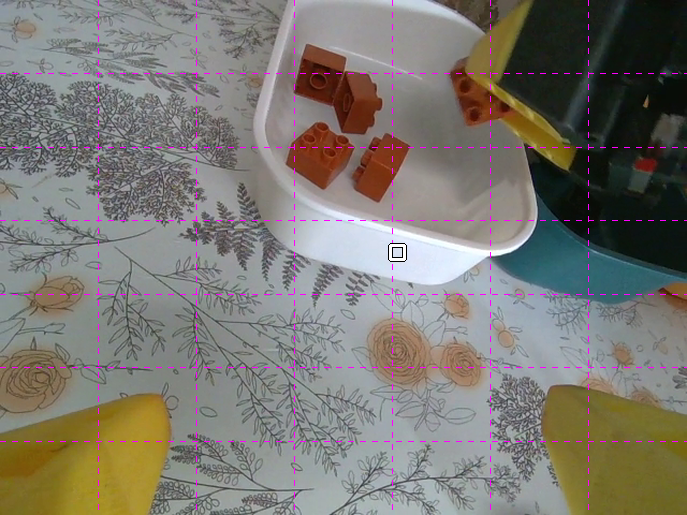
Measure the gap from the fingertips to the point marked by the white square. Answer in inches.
5.2 inches.
